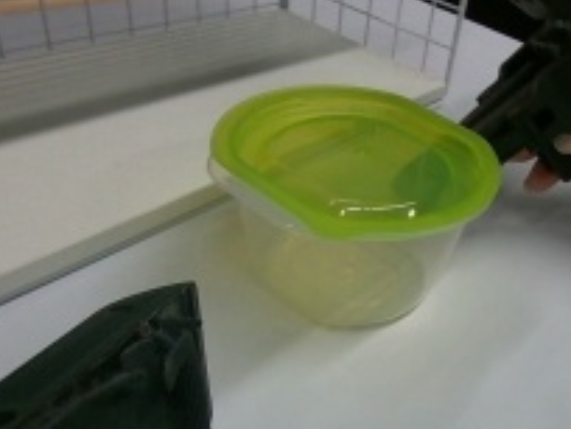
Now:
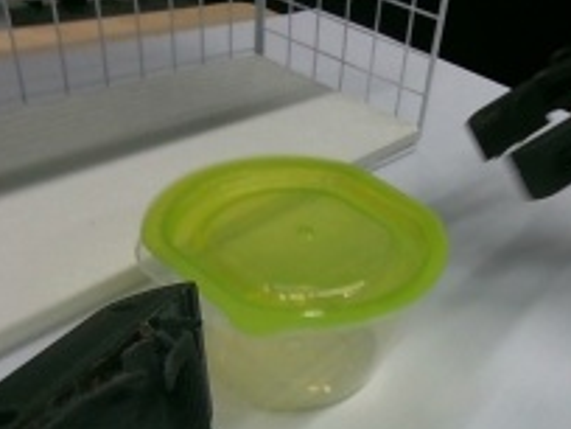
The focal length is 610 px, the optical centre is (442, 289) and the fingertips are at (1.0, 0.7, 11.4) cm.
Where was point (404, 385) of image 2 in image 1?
[448, 317]
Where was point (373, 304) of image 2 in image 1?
[431, 218]
